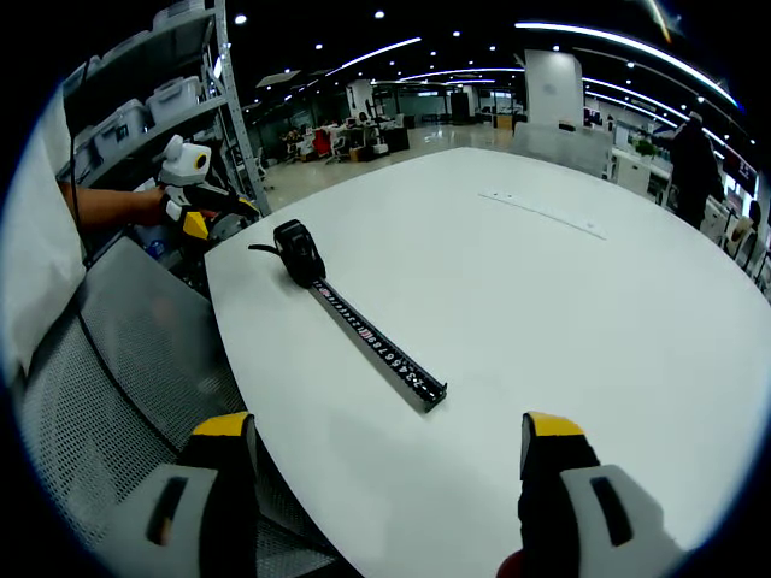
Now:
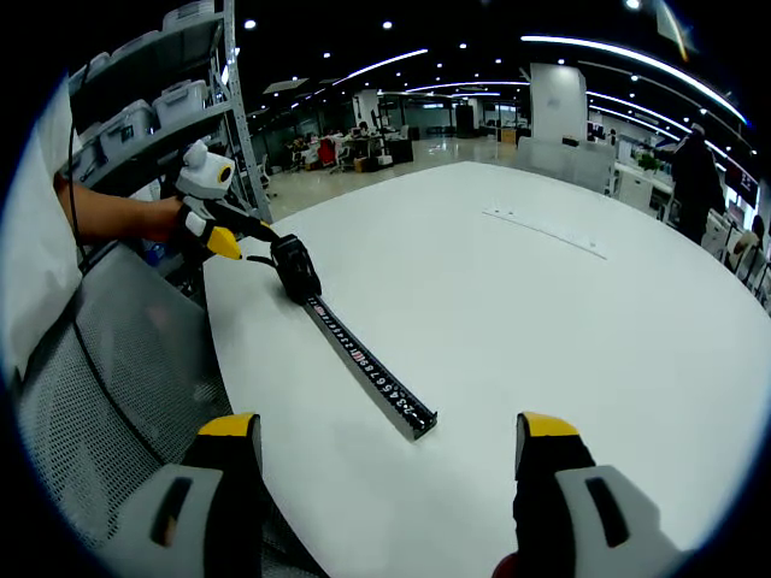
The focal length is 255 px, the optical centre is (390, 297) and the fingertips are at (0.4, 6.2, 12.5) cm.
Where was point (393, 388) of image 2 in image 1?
[402, 363]
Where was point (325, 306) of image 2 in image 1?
[331, 288]
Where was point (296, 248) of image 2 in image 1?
[301, 232]
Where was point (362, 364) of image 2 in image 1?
[369, 341]
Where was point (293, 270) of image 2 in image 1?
[297, 254]
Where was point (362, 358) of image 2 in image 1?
[369, 335]
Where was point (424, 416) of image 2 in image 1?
[434, 388]
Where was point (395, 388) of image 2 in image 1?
[404, 362]
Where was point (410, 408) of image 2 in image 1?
[419, 382]
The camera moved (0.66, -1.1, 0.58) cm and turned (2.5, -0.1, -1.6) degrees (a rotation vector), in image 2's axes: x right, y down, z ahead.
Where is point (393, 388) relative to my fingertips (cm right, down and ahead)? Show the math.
In image 1: (402, 363)
Lens distortion: too large to triangulate
Depth by eye ≈ 21.7 cm
Right of the camera ≈ 0.3 cm
Down from the camera ≈ 8.1 cm
From the fingertips = (right, down, depth) - fingertips = (0.3, 8.1, 21.7) - (0.4, 6.2, 12.5) = (-0.1, 1.9, 9.2) cm
Between the fingers? no
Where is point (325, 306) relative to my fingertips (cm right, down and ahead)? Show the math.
In image 1: (331, 288)
Lens distortion: small
Without the rotation = (331, 288) rotated by (-2.5, 0.1, 1.6) degrees = (332, 297)
Disparity in y = 297 - 306 = -9 px, too small to triangulate
Depth by eye ≈ 32.5 cm
Right of the camera = (x - centre x) * depth / focal length = (325 - 390) * 32.5 / 255 = -8.3 cm
Down from the camera = (y - centre y) * depth / focal length = (306 - 297) * 32.5 / 255 = 1.1 cm
From the fingertips = (right, down, depth) - fingertips = (-8.3, 1.1, 32.5) - (0.4, 6.2, 12.5) = (-8.7, -5.1, 20.0) cm
Between the fingers? no
